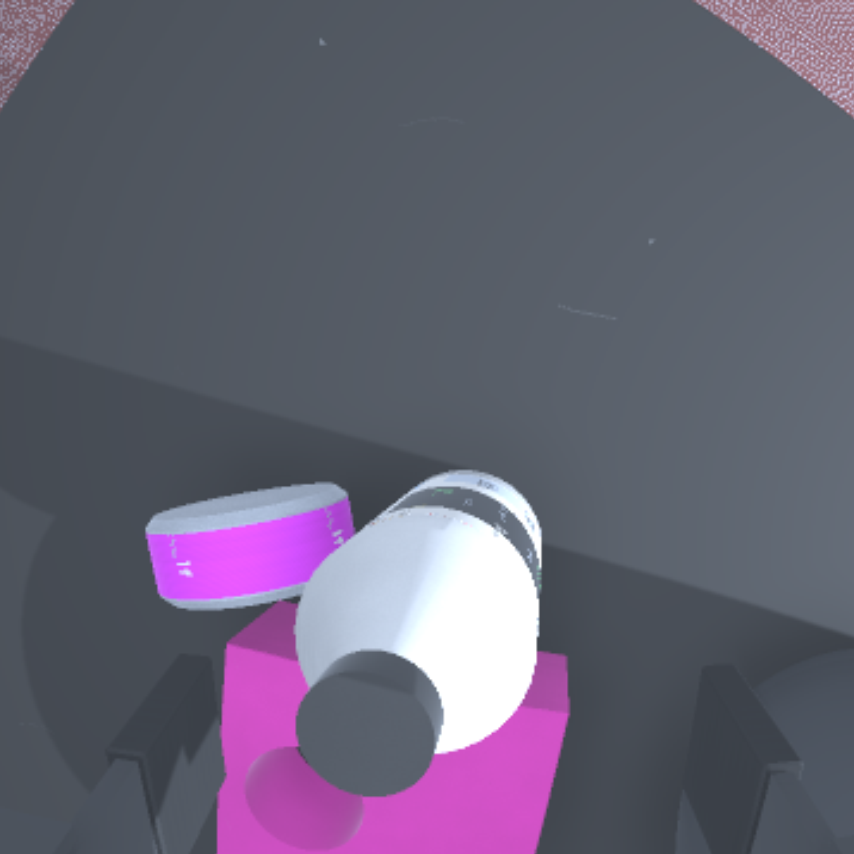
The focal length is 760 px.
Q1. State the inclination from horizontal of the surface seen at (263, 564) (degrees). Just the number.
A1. 28

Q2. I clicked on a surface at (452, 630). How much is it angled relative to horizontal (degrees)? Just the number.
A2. 60

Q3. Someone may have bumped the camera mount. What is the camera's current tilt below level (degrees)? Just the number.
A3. 80

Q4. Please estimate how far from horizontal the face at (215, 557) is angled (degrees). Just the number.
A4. 5

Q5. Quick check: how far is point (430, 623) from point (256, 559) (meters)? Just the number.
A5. 0.108

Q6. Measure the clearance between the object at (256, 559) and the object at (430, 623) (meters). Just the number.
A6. 0.005

